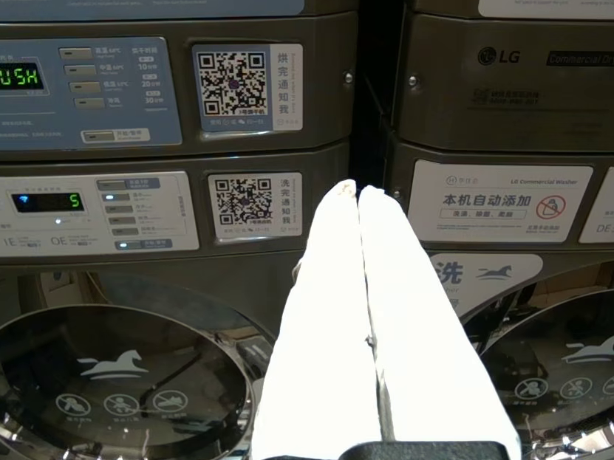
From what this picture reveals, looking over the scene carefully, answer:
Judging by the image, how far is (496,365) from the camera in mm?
757

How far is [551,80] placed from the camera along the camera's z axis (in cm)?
46.3

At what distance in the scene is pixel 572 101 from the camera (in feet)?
1.564

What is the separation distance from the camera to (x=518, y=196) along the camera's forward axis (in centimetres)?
54.6

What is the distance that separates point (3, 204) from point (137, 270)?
15.7cm

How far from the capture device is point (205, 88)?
18.17 inches

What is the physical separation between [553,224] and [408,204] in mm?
176

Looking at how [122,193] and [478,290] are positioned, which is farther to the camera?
[478,290]

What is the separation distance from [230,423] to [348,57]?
629 millimetres

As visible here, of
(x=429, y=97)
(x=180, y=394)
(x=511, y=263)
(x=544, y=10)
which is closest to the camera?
(x=544, y=10)

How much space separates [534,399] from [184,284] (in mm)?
614

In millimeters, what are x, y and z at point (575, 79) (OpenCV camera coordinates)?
(260, -146, 463)

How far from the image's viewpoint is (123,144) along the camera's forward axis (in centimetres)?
48.2

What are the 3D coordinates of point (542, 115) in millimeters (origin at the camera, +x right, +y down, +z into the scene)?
(239, -116, 486)

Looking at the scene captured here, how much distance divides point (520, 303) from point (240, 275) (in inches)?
15.12

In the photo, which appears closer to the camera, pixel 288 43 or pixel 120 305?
pixel 288 43

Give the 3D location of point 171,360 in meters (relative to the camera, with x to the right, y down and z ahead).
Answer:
(-0.200, 0.193, 0.721)

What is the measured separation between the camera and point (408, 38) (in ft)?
1.545

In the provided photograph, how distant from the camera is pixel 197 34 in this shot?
428 mm

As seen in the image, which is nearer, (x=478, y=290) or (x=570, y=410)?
(x=478, y=290)

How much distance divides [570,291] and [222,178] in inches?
19.27

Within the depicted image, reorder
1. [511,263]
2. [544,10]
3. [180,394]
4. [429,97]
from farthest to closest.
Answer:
[180,394], [511,263], [429,97], [544,10]

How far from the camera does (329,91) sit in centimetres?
48.5
